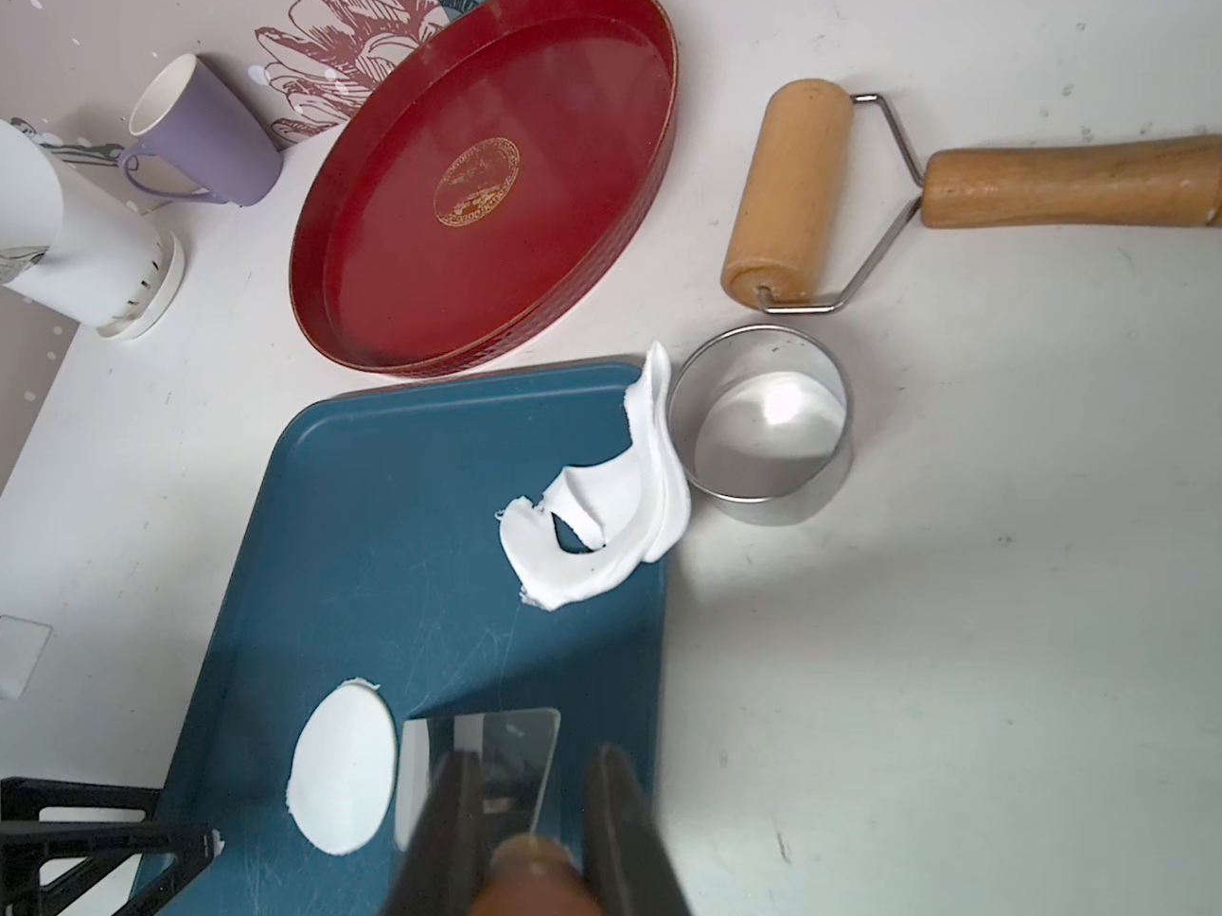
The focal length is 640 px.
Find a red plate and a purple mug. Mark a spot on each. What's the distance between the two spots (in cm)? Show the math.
Red plate: at (484, 191), depth ≈ 43.6 cm
Purple mug: at (193, 128), depth ≈ 53.1 cm
Gap in the image plane ≈ 26.3 cm
Depth gap = 53.1 - 43.6 = 9.5 cm
Distance = √(gap in the image plane² + depth gap²) = √(26.3² + 9.5²) = 28.0 cm
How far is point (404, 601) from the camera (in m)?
0.32
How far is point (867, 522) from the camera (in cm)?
24.1
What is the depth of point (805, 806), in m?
0.21
